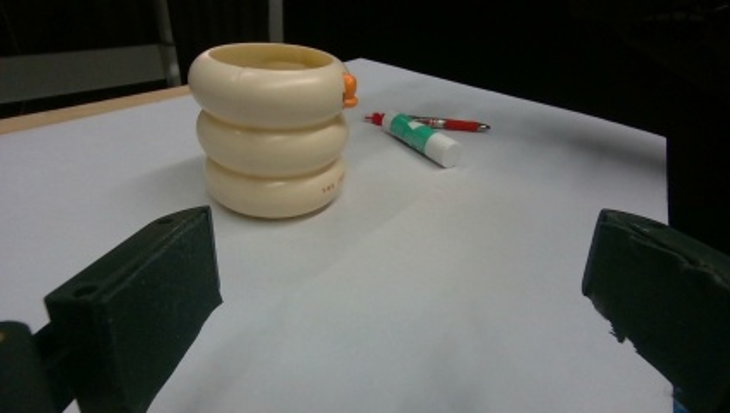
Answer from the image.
Pixel (x=37, y=47) sits deeper in the scene than pixel (x=553, y=93), by 0.54 metres.
The estimated distance from pixel (x=217, y=241) to pixel (x=37, y=47) is 1.74 metres.
How much farther pixel (x=64, y=147) is than pixel (x=219, y=193) from the camera: 0.06 metres.
Relative to the camera, pixel (x=217, y=241) sits at a depth of 0.24 metres.
